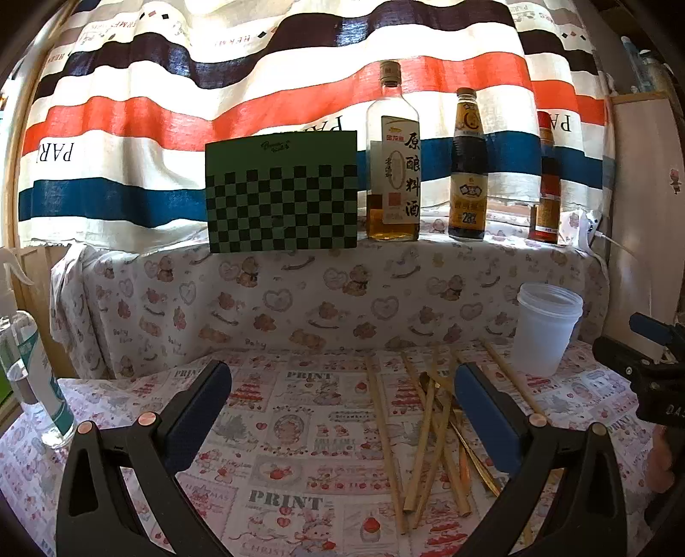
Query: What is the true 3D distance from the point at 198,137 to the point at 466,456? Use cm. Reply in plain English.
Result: approx 50.3 cm
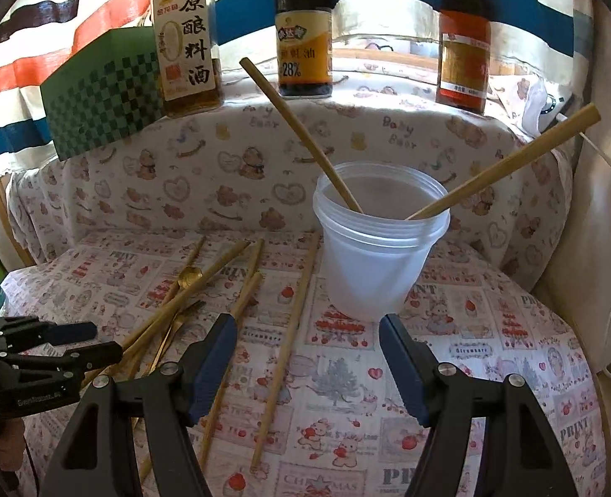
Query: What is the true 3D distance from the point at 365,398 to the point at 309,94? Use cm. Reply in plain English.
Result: approx 27.3 cm
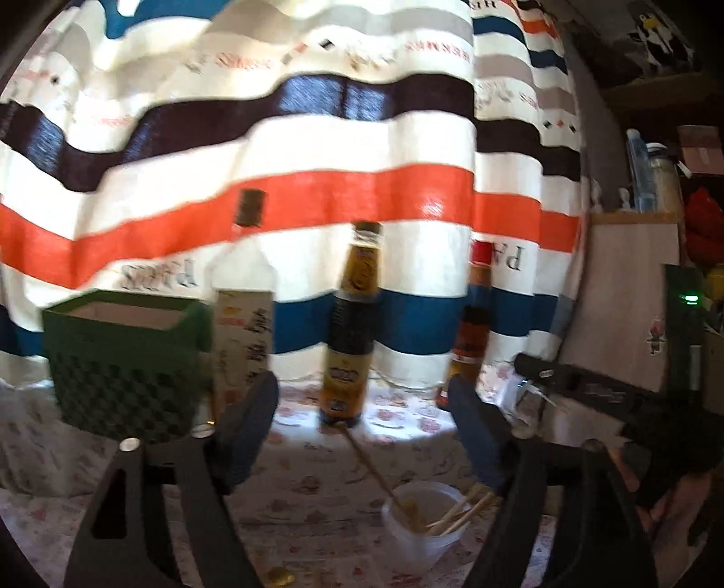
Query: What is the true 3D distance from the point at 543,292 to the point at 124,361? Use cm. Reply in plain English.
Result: approx 55.5 cm
